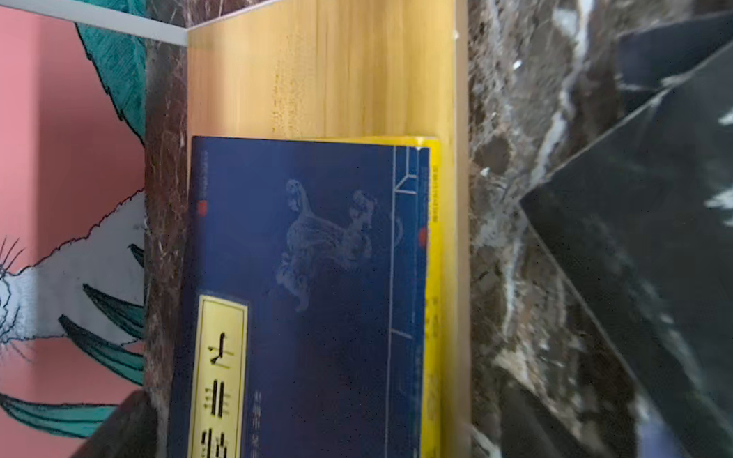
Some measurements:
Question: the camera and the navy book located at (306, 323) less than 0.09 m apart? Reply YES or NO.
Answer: NO

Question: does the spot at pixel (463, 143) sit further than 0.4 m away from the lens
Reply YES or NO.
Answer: NO

